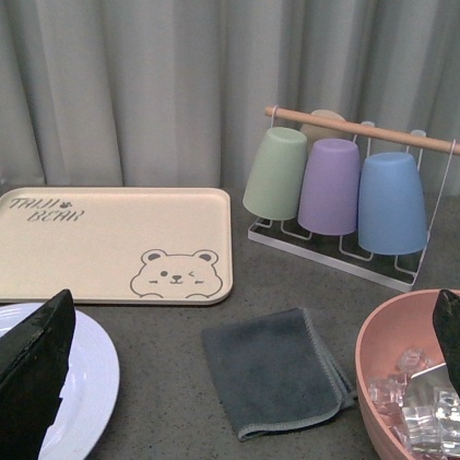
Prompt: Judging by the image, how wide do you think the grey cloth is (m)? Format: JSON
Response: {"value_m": 0.120}

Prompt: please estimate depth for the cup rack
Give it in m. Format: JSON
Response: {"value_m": 0.549}

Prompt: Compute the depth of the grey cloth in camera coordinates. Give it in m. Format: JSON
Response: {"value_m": 0.427}

